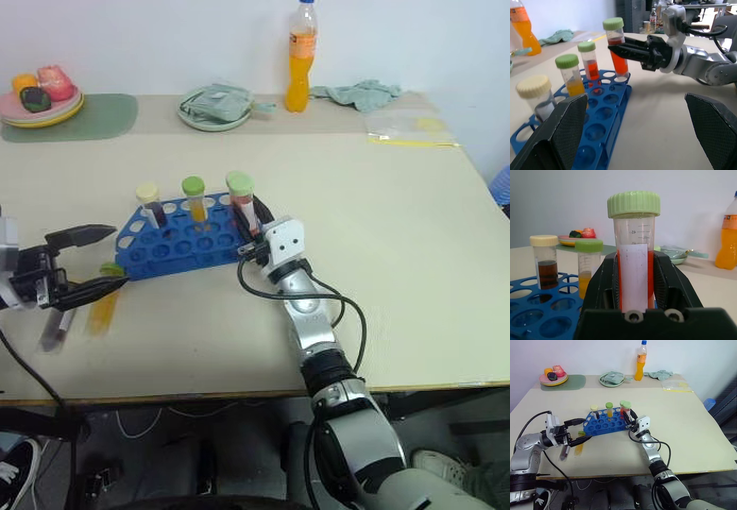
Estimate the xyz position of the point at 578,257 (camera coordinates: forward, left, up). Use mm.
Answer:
(168, 52, -3)

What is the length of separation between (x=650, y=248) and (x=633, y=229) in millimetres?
16

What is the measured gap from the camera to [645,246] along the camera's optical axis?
0.265 ft

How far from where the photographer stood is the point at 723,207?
504 mm

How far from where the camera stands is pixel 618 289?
0.08m

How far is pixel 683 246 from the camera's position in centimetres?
59.1

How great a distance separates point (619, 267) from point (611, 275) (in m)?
0.02

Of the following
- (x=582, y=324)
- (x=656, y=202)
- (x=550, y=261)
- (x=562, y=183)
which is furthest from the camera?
(x=562, y=183)

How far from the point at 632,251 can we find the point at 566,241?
0.65 meters

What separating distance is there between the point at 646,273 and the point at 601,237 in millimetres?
717

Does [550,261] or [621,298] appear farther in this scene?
[550,261]

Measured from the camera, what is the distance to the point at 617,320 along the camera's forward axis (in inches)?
2.14

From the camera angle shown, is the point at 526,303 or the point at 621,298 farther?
the point at 526,303

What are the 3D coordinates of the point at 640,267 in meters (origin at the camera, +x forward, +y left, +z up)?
(0.082, -0.011, -0.007)

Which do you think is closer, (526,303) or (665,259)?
(665,259)

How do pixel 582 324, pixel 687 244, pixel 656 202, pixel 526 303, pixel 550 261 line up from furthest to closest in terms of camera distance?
pixel 687 244, pixel 550 261, pixel 526 303, pixel 656 202, pixel 582 324

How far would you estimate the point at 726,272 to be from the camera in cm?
43.4

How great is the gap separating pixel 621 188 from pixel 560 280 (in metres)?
0.59

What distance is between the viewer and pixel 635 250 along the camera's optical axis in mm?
80

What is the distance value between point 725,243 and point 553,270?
0.51 m

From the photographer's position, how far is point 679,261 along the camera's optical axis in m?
0.47

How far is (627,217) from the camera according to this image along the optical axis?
0.250 ft

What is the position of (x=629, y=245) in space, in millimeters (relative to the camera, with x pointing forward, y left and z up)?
(81, -4, 6)
